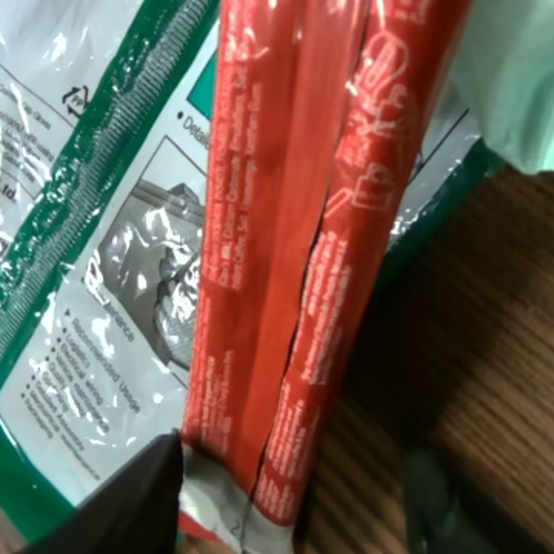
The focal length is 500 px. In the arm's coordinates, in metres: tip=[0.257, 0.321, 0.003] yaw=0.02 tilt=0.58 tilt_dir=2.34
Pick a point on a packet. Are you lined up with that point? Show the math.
Packet: pixel (25, 299)
Where the gripper would land: (291, 459)
Gap right in the image ≈ -0.079 m
Gap up in the image ≈ 0.028 m
Image right, in the arm's axes = (cos(yaw), sin(yaw)) = (cos(0.02), sin(0.02)) = (1.000, 0.020)
Image up, in the arm's axes = (-sin(yaw), cos(yaw)) = (-0.020, 1.000)
Move = gap right × image right + gap up × image up = -0.079 × (1.000, 0.020) + 0.028 × (-0.020, 1.000) = (-0.080, 0.026) m
Goal = tip + move = (0.257, 0.321) + (-0.080, 0.026) = (0.177, 0.347) m
Length of the move = √((-0.080)² + 0.026²) = 0.084 m
Lined up (within 0.02 m)? 0.084 ≥ 0.02, so no
